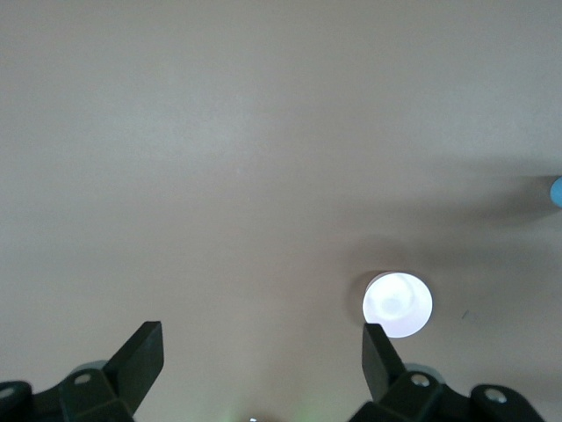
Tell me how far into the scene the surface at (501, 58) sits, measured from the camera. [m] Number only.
0.56

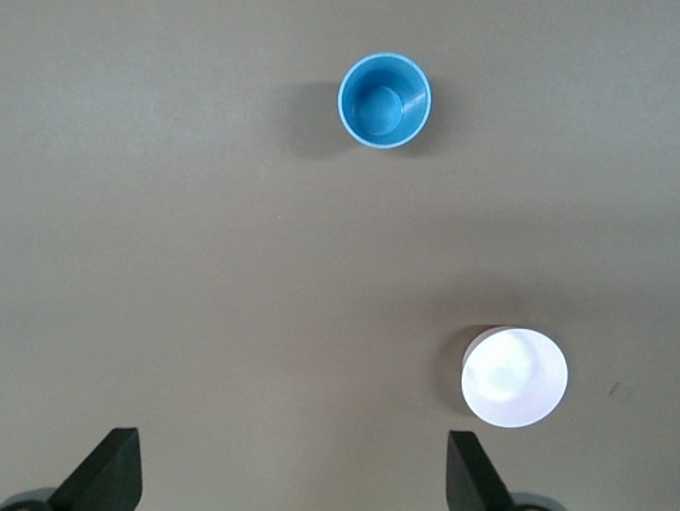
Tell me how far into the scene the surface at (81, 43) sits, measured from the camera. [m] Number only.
0.56

